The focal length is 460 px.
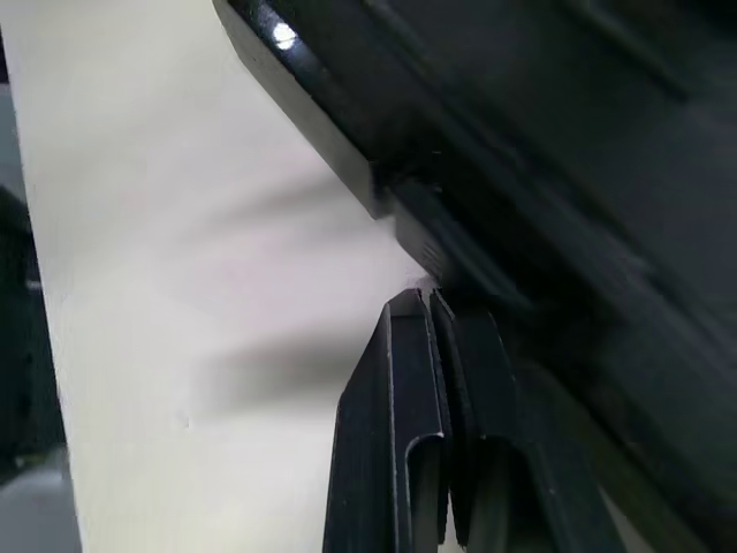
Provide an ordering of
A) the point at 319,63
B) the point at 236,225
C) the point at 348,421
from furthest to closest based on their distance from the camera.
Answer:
the point at 236,225 > the point at 319,63 > the point at 348,421

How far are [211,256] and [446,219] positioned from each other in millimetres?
69

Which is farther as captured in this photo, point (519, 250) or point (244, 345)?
point (244, 345)

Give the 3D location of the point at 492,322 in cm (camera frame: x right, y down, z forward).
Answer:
(2.0, 0.7, 7.1)

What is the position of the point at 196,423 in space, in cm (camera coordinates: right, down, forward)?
(-4.0, 3.5, 10.7)

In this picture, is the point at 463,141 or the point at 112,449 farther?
the point at 112,449

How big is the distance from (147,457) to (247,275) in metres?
0.049

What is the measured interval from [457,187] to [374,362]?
33mm

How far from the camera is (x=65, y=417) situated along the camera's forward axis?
4.42 inches

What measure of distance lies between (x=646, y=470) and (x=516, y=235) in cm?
4.1

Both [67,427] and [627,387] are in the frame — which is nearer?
[627,387]

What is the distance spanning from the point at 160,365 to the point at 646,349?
0.105m

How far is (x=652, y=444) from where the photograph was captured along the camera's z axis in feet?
0.222

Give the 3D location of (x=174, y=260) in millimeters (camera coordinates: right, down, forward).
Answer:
(-51, -4, 122)

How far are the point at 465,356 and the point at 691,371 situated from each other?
35 millimetres

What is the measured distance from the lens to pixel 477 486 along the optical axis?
60mm

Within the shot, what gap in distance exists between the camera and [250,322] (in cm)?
11.3

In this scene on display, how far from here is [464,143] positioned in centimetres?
7.7

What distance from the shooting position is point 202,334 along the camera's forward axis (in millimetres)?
114

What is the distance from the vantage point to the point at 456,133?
7.7 cm

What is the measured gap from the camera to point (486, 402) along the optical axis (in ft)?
0.200

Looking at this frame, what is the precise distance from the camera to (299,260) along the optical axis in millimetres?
115

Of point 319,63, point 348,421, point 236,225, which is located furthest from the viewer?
point 236,225
